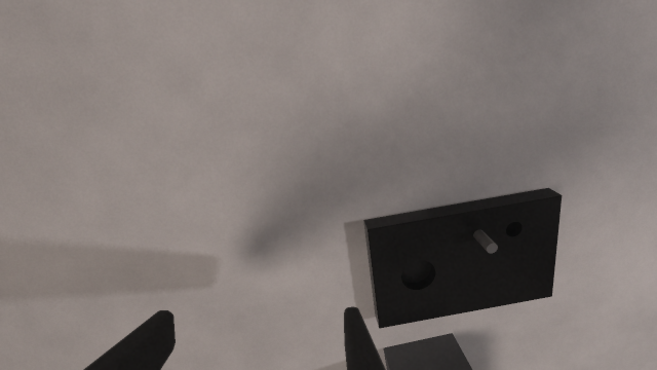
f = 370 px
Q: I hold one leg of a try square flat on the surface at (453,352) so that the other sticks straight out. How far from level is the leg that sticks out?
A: 0 deg
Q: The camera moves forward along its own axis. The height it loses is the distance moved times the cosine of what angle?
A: 22 deg
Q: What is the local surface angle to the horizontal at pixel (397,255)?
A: 0 deg
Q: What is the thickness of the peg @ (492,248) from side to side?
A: 6 millimeters
